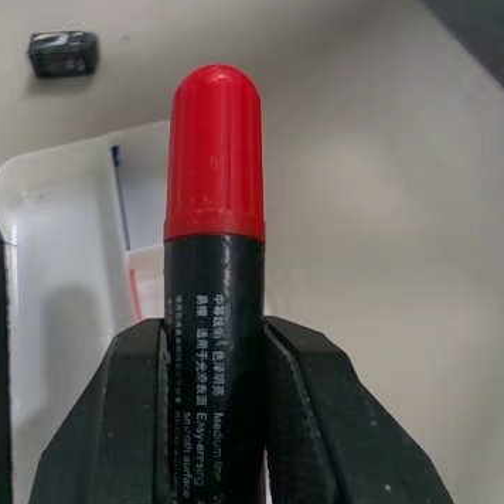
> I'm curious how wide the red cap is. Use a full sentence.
The width of the red cap is 1.7 cm.
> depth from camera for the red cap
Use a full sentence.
The camera depth at the red cap is 9.7 cm.
